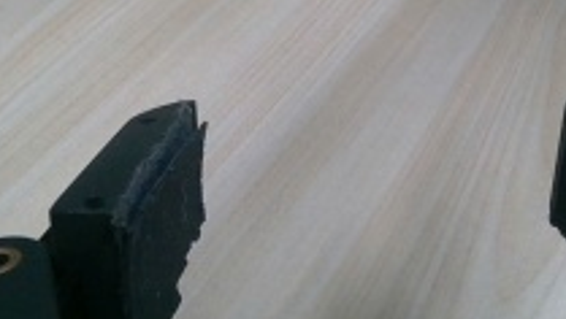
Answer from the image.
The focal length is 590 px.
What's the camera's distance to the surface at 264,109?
Roughly 6.8 in.
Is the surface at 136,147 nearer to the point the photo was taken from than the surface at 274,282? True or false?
True.
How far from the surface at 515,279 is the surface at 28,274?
Roughly 4.7 in.
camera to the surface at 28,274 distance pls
Roughly 2.7 in.
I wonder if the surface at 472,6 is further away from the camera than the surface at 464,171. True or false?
True.
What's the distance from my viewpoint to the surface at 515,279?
Roughly 5.8 in.
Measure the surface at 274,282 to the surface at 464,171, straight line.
Roughly 2.4 in.
